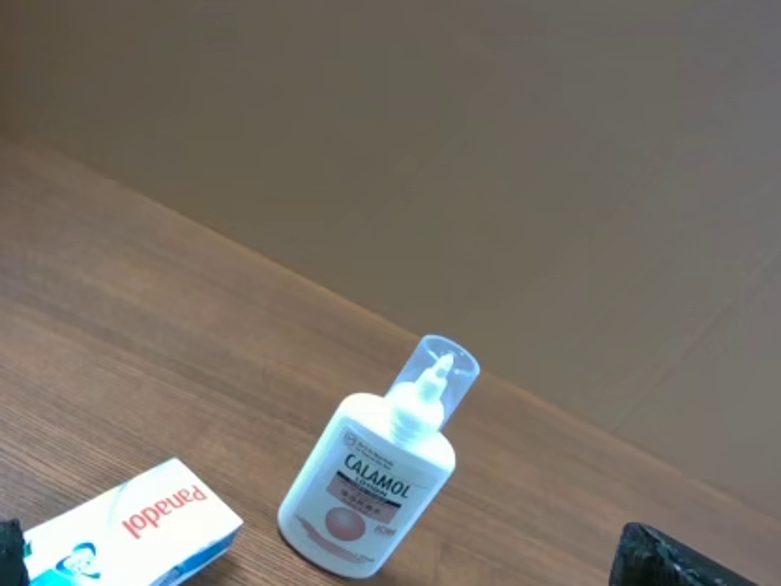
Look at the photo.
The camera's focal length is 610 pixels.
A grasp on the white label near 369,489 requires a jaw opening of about 2.0 inches.
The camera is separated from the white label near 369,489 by 11.5 inches.
